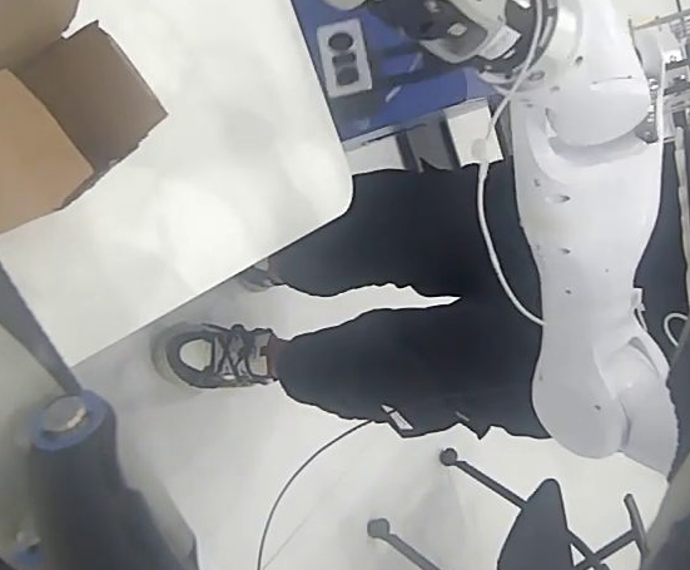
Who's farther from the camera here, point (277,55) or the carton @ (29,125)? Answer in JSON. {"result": "point (277,55)"}
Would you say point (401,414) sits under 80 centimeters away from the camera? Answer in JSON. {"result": false}
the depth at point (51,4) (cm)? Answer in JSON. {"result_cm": 31.6}
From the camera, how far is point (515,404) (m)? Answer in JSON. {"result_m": 0.864}
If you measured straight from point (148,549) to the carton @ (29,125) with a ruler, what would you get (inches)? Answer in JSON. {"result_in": 12.7}
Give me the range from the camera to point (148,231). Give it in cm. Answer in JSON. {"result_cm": 50.5}
